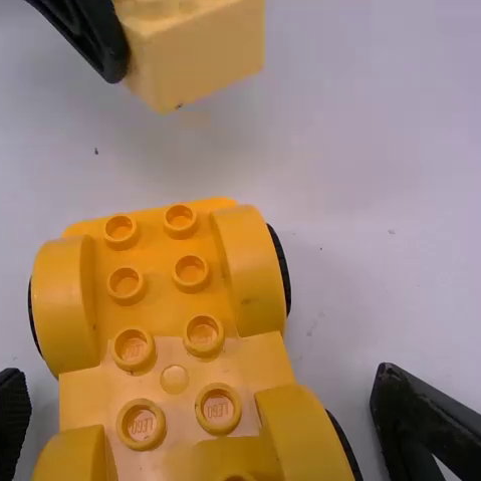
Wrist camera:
the held block seen at (200, 48) depth value: 9.2 cm
lateral and vertical fingertip move to the held block seen at (200, 48): right by 0.0 cm; up by 7.4 cm
